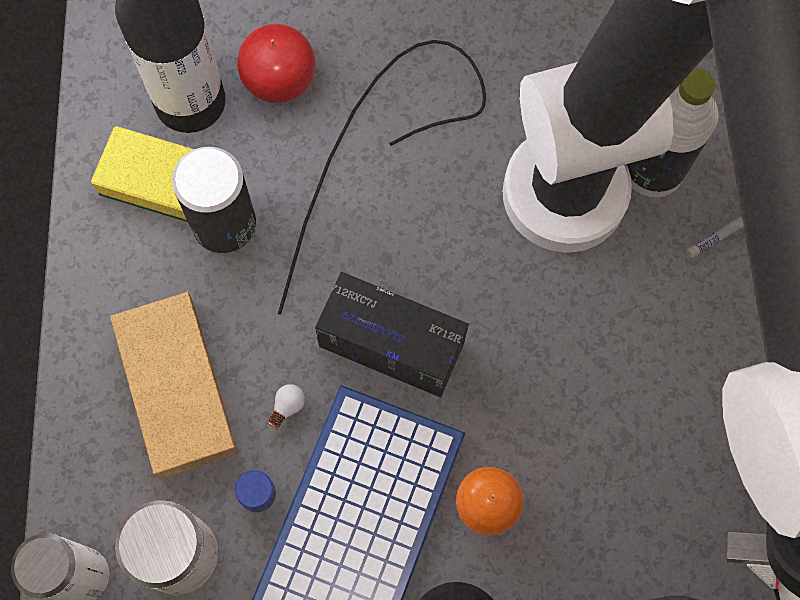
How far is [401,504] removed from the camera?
1.099 meters

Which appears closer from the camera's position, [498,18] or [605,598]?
[605,598]

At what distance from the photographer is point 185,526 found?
0.999 meters

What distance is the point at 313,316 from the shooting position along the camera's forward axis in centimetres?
117.0

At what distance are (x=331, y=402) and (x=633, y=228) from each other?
0.358 meters

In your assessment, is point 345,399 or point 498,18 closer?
point 345,399

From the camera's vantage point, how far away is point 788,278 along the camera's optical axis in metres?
0.629

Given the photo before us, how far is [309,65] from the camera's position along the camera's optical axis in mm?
1193

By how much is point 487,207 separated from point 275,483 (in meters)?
0.354

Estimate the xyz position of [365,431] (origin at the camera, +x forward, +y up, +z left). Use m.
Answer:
(1.119, -0.126, 0.033)

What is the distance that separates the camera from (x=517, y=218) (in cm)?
117.3

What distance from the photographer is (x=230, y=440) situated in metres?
1.098

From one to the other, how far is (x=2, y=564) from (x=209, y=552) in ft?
2.585

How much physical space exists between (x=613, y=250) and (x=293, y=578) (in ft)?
1.500

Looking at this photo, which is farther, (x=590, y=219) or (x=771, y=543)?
(x=590, y=219)

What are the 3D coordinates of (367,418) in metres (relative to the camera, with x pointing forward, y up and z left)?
(1.123, -0.114, 0.031)

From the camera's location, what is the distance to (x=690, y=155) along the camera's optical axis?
1117 mm
